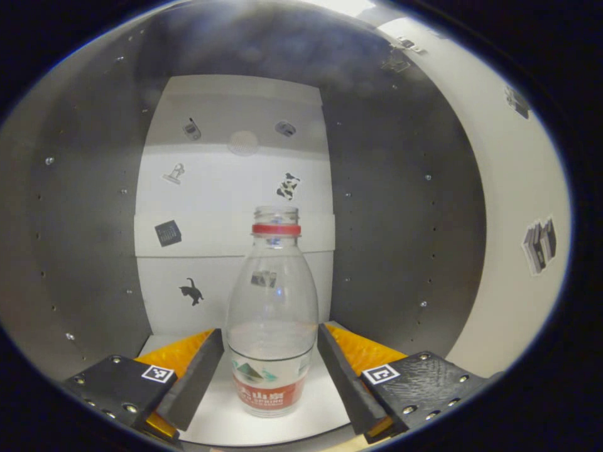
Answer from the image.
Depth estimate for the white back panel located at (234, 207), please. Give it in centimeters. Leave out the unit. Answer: 31.7
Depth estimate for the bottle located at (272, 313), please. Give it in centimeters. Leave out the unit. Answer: 10.6
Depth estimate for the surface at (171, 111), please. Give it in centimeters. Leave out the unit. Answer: 26.8
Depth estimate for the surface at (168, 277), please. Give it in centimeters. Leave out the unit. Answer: 26.7
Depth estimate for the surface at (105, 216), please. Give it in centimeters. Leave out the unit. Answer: 15.2
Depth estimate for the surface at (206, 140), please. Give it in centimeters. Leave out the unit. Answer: 30.1
